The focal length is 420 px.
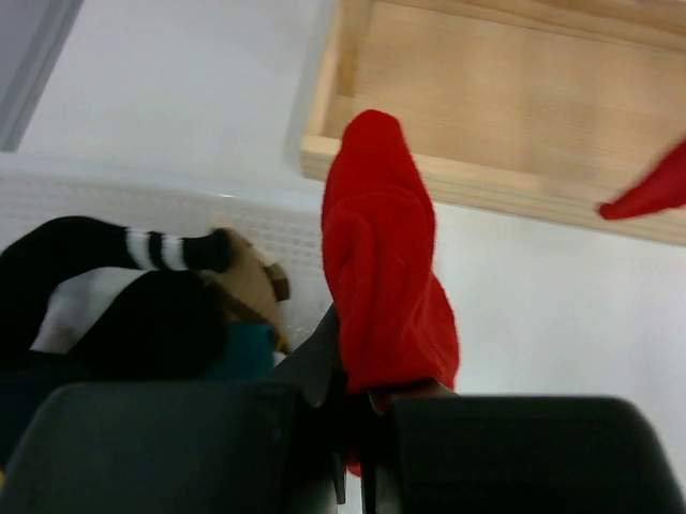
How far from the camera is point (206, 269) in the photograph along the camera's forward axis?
27.2 cm

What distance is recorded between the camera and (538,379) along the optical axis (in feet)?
1.14

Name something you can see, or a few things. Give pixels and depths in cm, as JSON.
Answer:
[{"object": "basket", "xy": [161, 203], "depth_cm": 28.2}, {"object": "red sock", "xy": [386, 268], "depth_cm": 8.0}]

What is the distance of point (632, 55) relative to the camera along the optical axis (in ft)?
1.45

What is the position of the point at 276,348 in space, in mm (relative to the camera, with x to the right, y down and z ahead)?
(-52, 65, 302)

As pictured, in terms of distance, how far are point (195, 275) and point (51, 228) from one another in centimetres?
9.3

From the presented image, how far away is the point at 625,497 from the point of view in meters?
0.03

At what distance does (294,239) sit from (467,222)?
0.17m

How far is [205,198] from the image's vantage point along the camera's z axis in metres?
0.27

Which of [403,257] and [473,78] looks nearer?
[403,257]

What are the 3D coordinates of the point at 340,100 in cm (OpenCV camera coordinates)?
(-0.8, -15.2, 40.2)

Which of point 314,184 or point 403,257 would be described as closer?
point 403,257

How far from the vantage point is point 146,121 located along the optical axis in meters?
0.40

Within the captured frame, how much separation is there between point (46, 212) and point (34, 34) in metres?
0.28

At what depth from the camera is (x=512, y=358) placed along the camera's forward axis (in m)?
0.35

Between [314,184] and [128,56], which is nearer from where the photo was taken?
[314,184]

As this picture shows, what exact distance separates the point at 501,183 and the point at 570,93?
0.17 meters

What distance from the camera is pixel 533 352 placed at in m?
0.35
